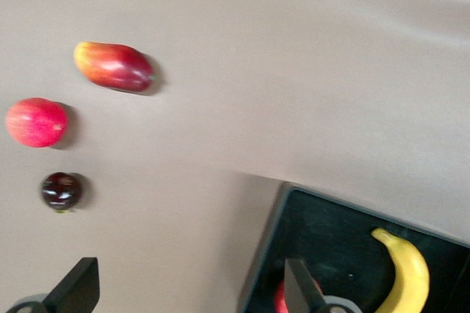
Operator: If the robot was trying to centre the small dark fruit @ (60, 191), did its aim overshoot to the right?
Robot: Yes
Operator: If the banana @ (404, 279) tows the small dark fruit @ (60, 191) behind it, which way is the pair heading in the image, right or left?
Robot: Right
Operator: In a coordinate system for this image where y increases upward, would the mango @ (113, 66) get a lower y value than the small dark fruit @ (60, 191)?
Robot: No
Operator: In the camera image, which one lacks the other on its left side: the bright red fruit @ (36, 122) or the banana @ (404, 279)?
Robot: The bright red fruit
